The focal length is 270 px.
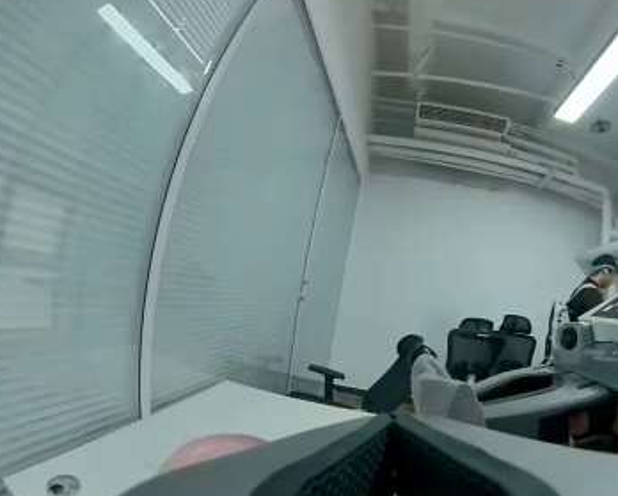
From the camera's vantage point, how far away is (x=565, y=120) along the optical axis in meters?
1.359

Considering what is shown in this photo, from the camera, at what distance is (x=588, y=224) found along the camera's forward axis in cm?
204.1

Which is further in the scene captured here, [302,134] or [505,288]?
[505,288]

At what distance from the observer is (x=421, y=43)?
1.889 m

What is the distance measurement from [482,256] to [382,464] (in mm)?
2794

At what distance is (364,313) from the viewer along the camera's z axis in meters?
2.450

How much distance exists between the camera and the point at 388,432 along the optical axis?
8.5 cm

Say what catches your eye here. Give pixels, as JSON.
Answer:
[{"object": "ceiling strip lamp", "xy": [610, 59]}]

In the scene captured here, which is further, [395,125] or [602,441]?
[395,125]

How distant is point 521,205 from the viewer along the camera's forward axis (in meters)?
2.316

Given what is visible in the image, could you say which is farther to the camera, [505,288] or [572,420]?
[505,288]

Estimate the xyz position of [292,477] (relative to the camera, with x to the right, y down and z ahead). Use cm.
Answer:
(-0.8, 6.0, 5.8)

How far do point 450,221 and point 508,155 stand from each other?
0.896m

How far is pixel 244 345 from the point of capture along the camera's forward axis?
3.559 ft

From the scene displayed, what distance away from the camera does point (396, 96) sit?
2549 millimetres

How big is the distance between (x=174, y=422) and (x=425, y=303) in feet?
7.451

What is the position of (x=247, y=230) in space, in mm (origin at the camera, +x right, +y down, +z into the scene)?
(-231, -68, 1045)

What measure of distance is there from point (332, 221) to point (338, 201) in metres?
0.171
